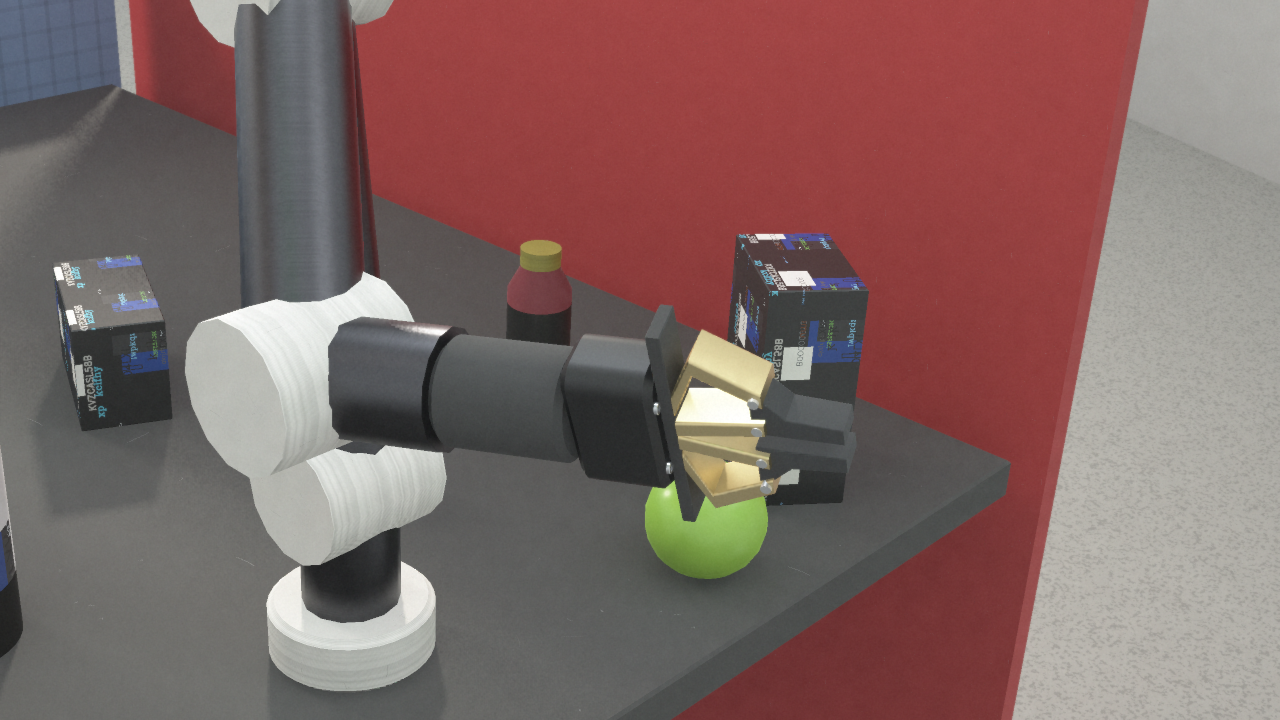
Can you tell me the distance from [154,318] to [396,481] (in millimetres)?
344

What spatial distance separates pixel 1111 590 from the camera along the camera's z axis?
9.103ft

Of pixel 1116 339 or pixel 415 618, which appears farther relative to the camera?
pixel 1116 339

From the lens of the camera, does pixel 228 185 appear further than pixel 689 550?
Yes

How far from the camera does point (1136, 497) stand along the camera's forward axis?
3059 millimetres

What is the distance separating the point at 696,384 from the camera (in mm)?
1266

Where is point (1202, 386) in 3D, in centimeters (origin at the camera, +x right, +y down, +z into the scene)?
(117.8, 5.6, 349.4)

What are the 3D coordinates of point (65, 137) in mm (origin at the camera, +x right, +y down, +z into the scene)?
(-580, -225, 1685)

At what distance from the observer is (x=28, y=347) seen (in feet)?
4.134

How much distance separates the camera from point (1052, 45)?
1.112 meters

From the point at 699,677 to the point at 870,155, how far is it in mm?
459

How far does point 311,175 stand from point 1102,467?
264.2cm

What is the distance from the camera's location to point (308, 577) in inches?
35.61

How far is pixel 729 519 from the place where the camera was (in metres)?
0.990

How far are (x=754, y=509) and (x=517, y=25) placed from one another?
614 mm

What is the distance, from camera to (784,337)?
1055 millimetres

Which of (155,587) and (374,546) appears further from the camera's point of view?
(155,587)
